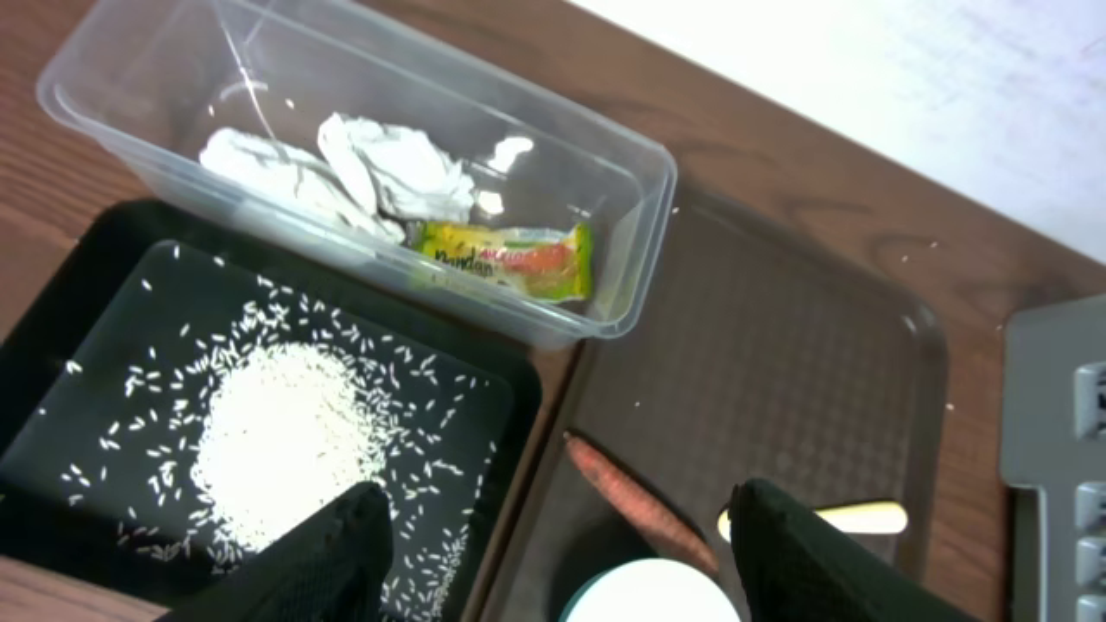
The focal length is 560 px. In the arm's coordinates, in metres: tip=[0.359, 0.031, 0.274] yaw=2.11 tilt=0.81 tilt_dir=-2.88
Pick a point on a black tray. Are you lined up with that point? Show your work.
Black tray: pixel (97, 318)
Spot straight below the gripper: (427, 495)
Error right in the picture ≈ -0.199 m
Error up in the picture ≈ 0.096 m
Picture right, in the arm's axes = (cos(yaw), sin(yaw)) = (cos(2.11), sin(2.11)) = (-0.513, 0.858)
Picture up, in the arm's axes = (-sin(yaw), cos(yaw)) = (-0.858, -0.513)
Move = error right · picture right + error up · picture up = -0.199 · (-0.513, 0.858) + 0.096 · (-0.858, -0.513) = (0.020, -0.220) m
New position = tip + move = (0.359, 0.031) + (0.020, -0.220) = (0.379, -0.189) m
Length of the move = √(0.020² + (-0.220)²) = 0.221 m
Lined up (within 0.02 m)? 0.221 ≥ 0.02, so no
